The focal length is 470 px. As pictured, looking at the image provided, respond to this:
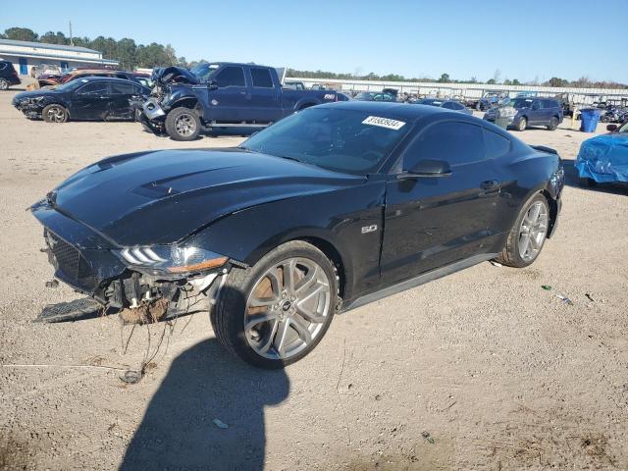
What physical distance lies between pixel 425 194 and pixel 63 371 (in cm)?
271

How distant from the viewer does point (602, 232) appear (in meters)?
6.54

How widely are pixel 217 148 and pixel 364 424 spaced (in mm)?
2693

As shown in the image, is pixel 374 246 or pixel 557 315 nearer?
pixel 374 246

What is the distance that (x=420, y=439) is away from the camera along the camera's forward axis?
2.54m

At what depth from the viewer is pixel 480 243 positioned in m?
4.30

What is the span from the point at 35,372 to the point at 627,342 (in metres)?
4.17

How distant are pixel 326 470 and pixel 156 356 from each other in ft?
4.48

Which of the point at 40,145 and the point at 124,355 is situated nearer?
the point at 124,355

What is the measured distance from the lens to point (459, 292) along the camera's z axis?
14.4 feet

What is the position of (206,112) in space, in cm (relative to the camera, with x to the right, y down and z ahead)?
(-294, -337, 1296)

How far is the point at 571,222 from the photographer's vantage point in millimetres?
6980

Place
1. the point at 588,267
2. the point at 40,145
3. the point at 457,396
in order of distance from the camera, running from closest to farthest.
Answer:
the point at 457,396, the point at 588,267, the point at 40,145

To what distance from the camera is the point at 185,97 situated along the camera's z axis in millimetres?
12719

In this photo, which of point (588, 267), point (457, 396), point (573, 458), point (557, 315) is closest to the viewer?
point (573, 458)

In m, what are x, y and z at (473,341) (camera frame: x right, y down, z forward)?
(1.20, 0.80, 3.55)

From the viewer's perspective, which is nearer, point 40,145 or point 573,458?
point 573,458

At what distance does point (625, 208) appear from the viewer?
26.1ft

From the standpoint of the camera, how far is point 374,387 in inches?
116

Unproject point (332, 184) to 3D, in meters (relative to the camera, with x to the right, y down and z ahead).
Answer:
(0.12, -0.34, 3.16)

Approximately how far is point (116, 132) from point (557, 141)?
16.2m

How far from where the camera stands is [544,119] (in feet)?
77.7

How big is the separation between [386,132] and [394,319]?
4.84 feet
